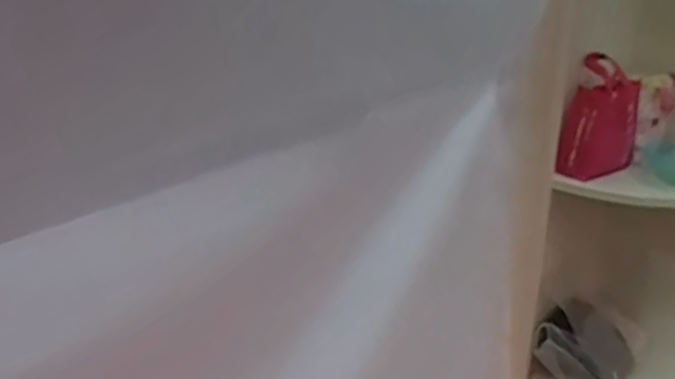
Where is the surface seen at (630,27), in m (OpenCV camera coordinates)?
(0.823, -0.456, 1.952)

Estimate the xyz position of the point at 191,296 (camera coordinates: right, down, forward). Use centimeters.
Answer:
(-8.1, 6.0, 38.8)

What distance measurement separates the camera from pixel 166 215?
35.7cm

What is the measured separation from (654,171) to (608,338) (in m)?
0.452

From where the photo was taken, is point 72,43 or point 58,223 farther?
point 58,223

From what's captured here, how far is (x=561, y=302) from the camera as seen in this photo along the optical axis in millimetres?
2194

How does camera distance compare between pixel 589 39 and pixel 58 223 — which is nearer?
pixel 58 223

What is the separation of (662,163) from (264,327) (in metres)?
1.649

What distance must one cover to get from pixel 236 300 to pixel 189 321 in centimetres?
3.3

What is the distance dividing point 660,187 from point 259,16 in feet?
5.431

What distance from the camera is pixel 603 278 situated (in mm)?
2112

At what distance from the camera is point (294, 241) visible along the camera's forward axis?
44.2 cm

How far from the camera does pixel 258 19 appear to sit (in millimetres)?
385

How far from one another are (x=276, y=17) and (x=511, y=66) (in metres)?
0.254

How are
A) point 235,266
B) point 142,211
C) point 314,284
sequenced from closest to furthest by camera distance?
point 142,211
point 235,266
point 314,284

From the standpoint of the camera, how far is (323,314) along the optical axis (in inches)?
18.65

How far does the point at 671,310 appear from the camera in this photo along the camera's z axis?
203.1 centimetres

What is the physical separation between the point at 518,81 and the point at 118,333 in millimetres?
393

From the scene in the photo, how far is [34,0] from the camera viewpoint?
0.607ft

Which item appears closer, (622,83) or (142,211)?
(142,211)

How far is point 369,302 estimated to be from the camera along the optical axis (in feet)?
1.618

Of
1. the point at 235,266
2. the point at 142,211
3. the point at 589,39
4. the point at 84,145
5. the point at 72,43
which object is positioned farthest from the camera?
the point at 589,39

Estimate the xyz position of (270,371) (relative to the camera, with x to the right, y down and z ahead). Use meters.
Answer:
(-0.044, 0.119, 0.454)
